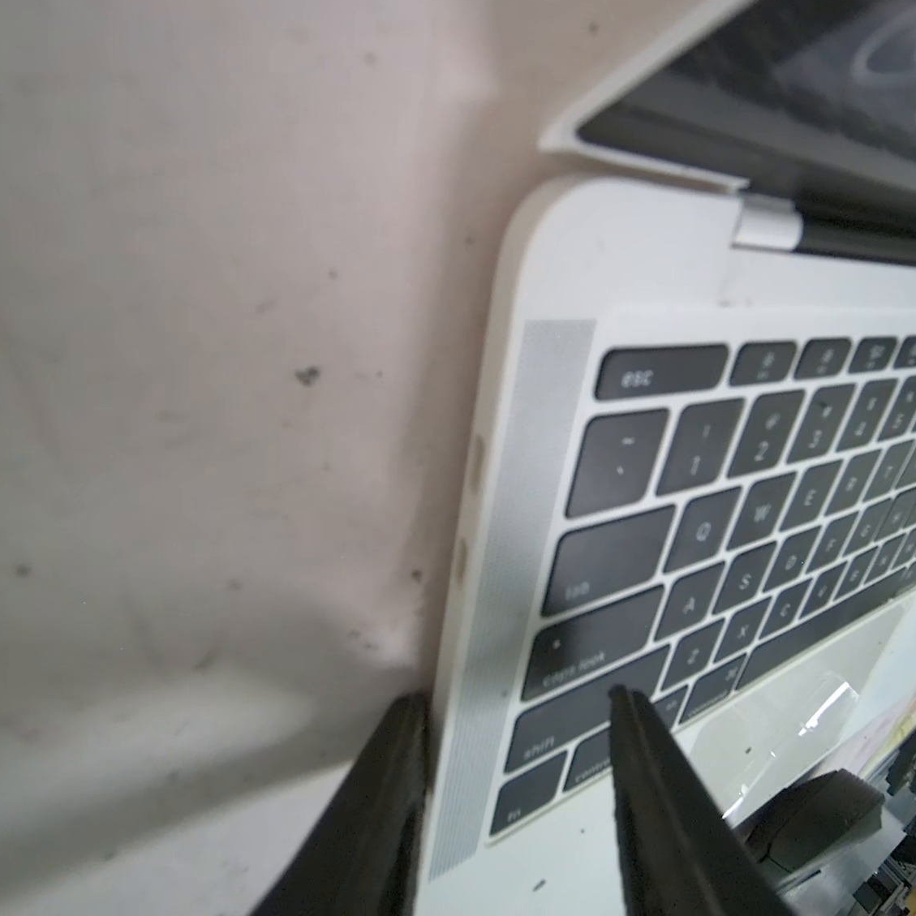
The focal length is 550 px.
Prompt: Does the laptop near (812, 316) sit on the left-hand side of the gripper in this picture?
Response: no

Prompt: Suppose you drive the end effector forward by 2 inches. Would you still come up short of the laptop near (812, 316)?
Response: no

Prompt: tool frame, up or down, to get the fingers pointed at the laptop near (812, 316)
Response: up

